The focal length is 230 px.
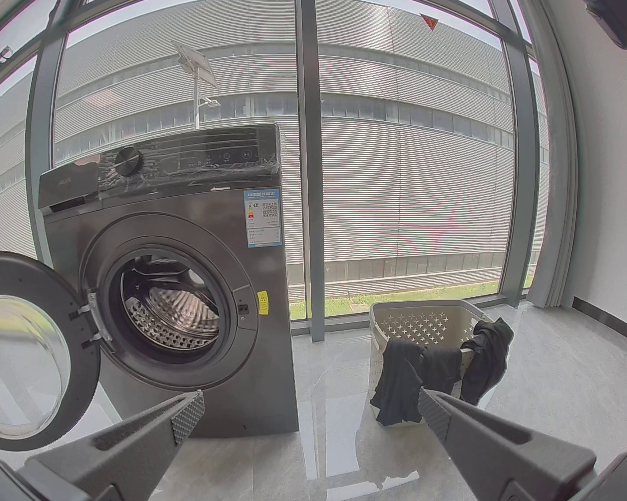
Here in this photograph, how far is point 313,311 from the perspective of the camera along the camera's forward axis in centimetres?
106.0

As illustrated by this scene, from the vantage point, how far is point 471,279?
1387 millimetres

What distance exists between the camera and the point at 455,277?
1356mm

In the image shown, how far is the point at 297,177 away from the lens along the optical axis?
1.028 m

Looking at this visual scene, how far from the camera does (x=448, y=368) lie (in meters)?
0.477

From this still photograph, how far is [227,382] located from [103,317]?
35.3 centimetres

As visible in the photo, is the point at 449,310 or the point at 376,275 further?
the point at 376,275

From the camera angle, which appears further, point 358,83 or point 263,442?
point 358,83

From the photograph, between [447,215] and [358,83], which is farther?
[447,215]

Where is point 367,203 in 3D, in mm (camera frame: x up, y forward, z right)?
(237, 1148, 269)

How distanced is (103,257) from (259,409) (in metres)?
0.550

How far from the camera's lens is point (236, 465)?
18.07 inches

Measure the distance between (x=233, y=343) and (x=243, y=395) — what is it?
0.547 feet

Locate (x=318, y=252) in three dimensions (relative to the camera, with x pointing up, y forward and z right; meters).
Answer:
(-0.008, 1.003, 0.020)

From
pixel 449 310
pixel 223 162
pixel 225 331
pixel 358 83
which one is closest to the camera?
pixel 223 162

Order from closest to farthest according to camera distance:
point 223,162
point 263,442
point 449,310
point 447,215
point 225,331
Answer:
point 223,162 → point 225,331 → point 263,442 → point 449,310 → point 447,215

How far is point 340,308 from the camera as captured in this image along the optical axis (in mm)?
1253

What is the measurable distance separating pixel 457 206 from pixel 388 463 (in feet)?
4.349

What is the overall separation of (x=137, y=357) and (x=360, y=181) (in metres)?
1.131

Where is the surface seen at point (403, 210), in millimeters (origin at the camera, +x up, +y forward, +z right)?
(222, 1187, 477)

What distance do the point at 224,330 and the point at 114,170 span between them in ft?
1.363

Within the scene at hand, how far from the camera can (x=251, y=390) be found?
1.678 feet

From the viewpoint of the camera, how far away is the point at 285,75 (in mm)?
938
